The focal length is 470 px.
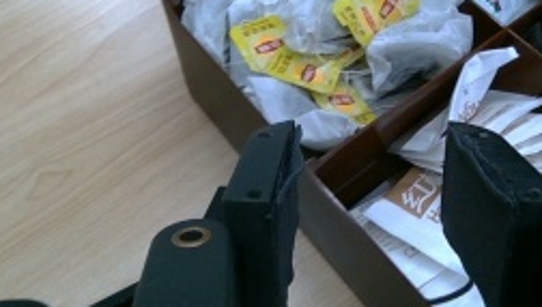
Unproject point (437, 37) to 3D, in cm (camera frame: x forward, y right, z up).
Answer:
(19.7, 7.4, 5.1)

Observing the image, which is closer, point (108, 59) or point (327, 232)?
point (327, 232)

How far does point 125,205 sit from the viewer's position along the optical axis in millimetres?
229

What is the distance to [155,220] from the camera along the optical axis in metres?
0.225

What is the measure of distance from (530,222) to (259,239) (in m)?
0.043

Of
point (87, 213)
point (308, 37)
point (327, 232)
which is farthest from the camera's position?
point (87, 213)

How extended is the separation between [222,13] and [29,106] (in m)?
0.112

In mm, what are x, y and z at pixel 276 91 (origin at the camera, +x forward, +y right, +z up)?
(201, 3, 27)

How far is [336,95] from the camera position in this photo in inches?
8.44

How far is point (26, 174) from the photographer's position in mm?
238

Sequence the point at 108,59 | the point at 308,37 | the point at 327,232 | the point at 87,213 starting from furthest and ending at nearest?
the point at 108,59, the point at 87,213, the point at 308,37, the point at 327,232

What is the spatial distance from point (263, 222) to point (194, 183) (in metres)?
0.161

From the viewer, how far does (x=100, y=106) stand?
10.06 inches

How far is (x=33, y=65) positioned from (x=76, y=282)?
12.6 centimetres

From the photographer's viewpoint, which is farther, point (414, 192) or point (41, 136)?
point (41, 136)

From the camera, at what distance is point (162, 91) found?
259 millimetres

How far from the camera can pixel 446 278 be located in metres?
0.176

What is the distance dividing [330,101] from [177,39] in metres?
0.074

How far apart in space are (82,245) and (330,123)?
125mm

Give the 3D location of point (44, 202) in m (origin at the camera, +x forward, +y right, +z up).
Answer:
(0.231, -0.103, -0.022)

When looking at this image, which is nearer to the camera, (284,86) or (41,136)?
(284,86)

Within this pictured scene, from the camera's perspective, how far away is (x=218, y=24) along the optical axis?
0.221 meters

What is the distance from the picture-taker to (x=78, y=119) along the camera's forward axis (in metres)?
0.252
